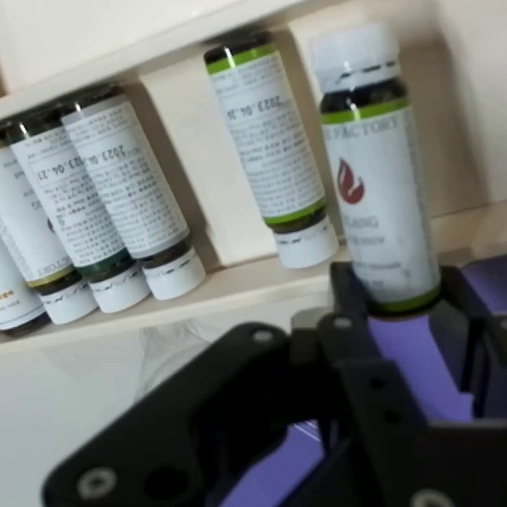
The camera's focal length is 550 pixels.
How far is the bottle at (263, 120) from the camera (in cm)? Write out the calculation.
Real size ≈ 7.7 cm
Opposite edges: (235, 40), (315, 264)
Size in pixels = √((315 - 235)² + (264 - 40)²) = 238 px
Depth = focal length × real size / size in pixels = 550 × 7.7 / 238 = 17.8 cm
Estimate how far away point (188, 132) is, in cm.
20.5
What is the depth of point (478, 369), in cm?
13.6
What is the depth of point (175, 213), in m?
0.204
